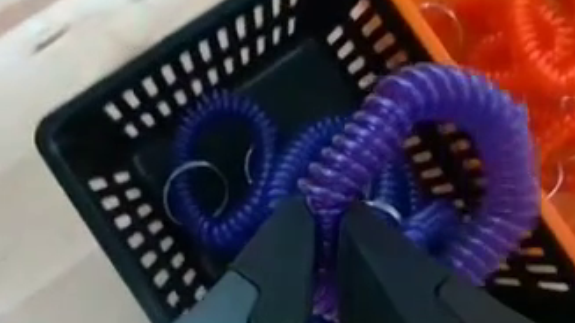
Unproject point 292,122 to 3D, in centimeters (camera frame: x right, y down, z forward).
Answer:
(0.2, -1.5, 21.9)

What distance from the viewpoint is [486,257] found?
0.428 feet

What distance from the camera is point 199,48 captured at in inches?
7.03

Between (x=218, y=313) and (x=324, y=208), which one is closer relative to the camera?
(x=218, y=313)

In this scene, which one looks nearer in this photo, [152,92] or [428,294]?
[428,294]

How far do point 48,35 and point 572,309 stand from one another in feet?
0.688

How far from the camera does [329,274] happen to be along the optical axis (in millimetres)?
100

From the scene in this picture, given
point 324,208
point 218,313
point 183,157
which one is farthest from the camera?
point 183,157

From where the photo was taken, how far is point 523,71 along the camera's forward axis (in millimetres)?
194

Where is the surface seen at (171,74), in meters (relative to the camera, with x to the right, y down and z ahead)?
(-0.039, -0.029, 0.187)

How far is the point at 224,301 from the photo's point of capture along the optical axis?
67mm

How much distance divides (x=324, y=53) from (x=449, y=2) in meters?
0.051

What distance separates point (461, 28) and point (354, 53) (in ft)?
0.139

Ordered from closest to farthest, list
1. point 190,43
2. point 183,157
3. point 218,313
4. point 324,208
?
1. point 218,313
2. point 324,208
3. point 190,43
4. point 183,157

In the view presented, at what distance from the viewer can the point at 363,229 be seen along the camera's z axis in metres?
0.091

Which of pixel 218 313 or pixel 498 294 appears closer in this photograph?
pixel 218 313

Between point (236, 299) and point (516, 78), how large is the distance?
0.161 meters

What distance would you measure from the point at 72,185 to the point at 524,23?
155 millimetres

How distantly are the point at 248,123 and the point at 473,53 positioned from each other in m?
0.086

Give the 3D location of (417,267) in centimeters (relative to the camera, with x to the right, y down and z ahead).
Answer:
(1.7, 1.4, 7.7)

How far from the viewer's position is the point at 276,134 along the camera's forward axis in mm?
217

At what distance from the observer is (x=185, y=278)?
0.193 meters

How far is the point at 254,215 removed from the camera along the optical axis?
18.8 cm
